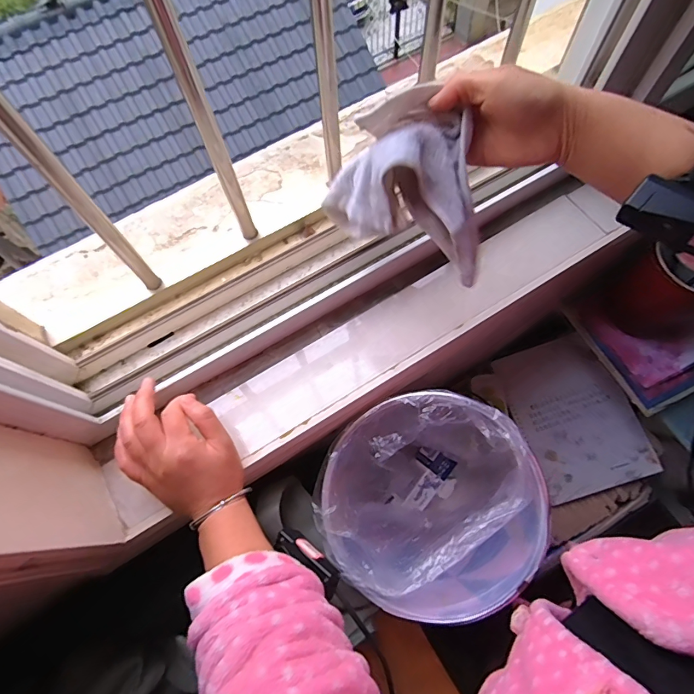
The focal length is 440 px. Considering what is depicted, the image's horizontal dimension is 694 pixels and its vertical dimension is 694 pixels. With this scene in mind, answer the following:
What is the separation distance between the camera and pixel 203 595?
33.0cm

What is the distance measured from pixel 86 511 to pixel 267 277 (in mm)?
295

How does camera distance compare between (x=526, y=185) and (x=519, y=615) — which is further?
(x=526, y=185)

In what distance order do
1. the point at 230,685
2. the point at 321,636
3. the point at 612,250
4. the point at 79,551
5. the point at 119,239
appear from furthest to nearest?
the point at 612,250 → the point at 119,239 → the point at 79,551 → the point at 321,636 → the point at 230,685

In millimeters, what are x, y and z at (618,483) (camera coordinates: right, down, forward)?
(446, 224, 720)

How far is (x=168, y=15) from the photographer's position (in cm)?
31.2

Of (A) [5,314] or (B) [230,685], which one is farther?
(A) [5,314]

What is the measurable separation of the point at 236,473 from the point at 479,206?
1.393ft

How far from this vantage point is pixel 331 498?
0.49 metres

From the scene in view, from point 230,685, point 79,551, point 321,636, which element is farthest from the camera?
point 79,551

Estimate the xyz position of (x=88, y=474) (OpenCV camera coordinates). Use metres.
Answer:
(-0.256, 0.126, 0.435)

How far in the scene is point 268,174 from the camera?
2.017ft

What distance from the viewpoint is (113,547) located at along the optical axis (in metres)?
0.41

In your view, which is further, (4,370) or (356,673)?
(4,370)

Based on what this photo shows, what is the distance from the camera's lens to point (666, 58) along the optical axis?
0.45 meters

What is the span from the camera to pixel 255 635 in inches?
11.67

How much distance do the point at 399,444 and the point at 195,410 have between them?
0.23m

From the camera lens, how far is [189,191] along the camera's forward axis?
605 mm

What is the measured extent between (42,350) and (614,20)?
625mm

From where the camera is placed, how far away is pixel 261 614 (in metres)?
0.31

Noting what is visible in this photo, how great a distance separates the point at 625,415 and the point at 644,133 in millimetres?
563

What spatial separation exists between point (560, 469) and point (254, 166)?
2.250 feet

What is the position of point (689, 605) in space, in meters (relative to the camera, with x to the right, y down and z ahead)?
(0.185, 0.139, 0.237)
